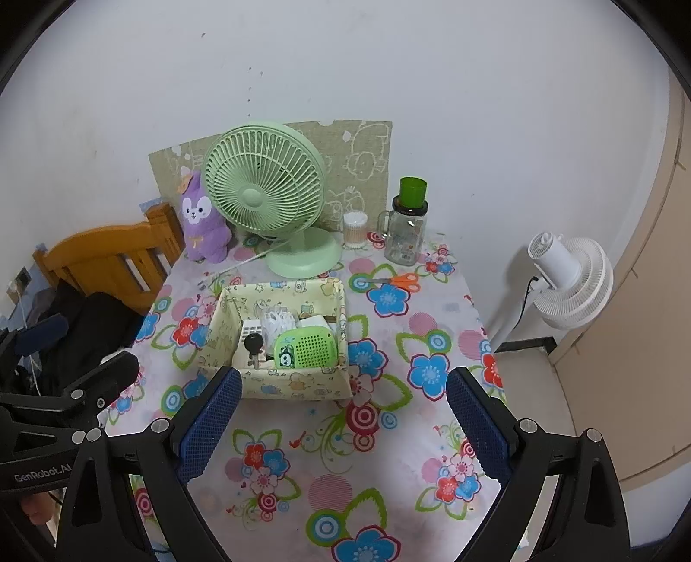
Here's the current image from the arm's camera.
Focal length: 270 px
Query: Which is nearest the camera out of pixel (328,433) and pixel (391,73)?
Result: Closer: pixel (328,433)
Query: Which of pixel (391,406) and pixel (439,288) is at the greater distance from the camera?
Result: Pixel (439,288) lies farther out.
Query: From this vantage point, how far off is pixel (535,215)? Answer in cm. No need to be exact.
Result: 62 cm or so.
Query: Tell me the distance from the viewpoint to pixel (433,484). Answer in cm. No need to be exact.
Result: Close to 28 cm.
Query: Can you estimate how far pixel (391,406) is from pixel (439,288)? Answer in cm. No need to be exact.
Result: 28 cm
